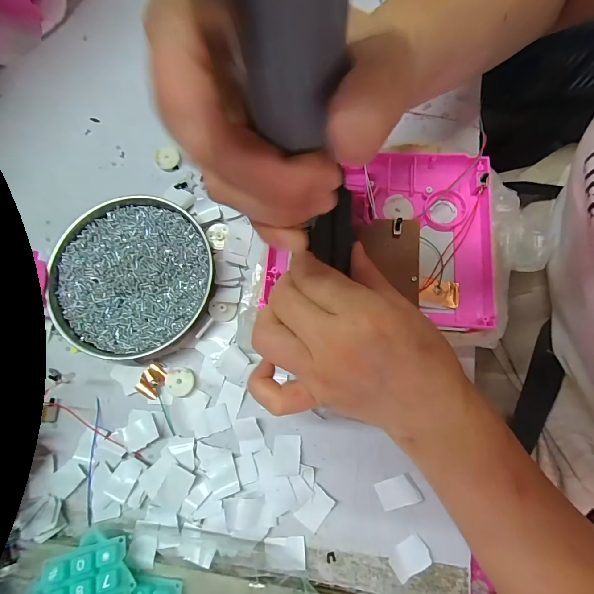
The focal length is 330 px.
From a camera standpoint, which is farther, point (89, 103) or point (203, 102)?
point (89, 103)

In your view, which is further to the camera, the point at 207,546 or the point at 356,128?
the point at 207,546

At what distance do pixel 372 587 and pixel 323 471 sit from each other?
0.271 feet

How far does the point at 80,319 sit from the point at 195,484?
161 mm

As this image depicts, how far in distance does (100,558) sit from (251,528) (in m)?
0.10

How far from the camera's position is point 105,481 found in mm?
258

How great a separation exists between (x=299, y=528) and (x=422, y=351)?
173 mm

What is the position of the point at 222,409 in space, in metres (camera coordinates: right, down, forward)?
(-0.060, 0.090, 0.269)

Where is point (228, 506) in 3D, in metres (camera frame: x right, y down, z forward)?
(-0.051, 0.155, 0.247)

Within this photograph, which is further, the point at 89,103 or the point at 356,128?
the point at 89,103

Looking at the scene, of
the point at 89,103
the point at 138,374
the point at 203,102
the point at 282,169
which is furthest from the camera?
the point at 89,103

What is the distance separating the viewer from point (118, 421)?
0.27 meters

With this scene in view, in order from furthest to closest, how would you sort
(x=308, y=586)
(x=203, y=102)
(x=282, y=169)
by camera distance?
(x=308, y=586) > (x=282, y=169) > (x=203, y=102)

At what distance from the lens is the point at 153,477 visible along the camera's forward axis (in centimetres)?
25.1

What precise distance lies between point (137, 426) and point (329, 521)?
0.17 meters

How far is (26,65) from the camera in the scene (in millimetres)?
374

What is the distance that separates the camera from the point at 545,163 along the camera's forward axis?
373 mm

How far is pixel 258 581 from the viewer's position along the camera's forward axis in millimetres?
236

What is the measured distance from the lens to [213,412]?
26.9 centimetres

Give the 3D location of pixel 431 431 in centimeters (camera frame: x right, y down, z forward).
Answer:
(7.4, 7.4, 18.4)

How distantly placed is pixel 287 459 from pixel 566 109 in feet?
3.00

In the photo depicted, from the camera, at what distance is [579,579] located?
167 millimetres

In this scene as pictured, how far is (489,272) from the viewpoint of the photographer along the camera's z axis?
249 mm
